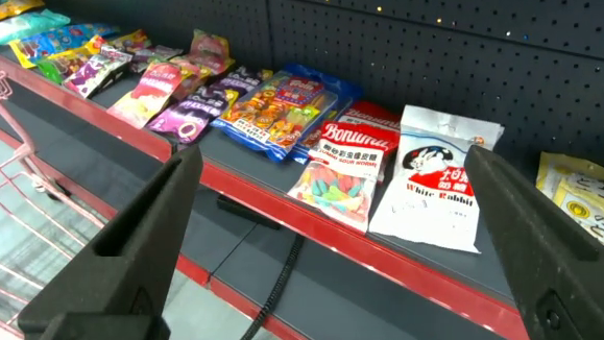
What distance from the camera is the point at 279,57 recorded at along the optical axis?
745 millimetres

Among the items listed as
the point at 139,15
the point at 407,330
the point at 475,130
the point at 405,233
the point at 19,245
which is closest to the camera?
the point at 405,233

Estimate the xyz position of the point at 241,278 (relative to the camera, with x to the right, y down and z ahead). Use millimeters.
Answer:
(-148, 272, 870)

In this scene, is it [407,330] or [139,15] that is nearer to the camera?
[407,330]

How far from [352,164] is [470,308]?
0.234 metres

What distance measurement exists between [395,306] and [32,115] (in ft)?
4.791

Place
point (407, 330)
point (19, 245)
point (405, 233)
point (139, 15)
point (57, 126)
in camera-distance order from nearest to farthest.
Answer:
point (405, 233)
point (407, 330)
point (139, 15)
point (19, 245)
point (57, 126)

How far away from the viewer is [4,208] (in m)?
1.100

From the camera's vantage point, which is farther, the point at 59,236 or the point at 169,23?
the point at 59,236

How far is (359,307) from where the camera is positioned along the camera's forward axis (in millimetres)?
813

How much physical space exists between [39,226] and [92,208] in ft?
0.627

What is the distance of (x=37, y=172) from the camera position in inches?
39.33

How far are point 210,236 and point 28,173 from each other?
56.0 centimetres

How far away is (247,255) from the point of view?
3.000ft

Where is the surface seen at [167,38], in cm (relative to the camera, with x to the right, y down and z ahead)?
(-35.3, -34.9, 92.1)

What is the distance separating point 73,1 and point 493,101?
1.197m

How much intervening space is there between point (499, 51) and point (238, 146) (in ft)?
1.401

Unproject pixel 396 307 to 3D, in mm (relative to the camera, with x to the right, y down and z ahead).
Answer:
(223, 320, 809)

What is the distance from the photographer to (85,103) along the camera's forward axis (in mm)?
718

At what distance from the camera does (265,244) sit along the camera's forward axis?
93.0 centimetres

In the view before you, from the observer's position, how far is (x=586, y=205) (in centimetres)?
45.8

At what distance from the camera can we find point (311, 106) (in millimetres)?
612
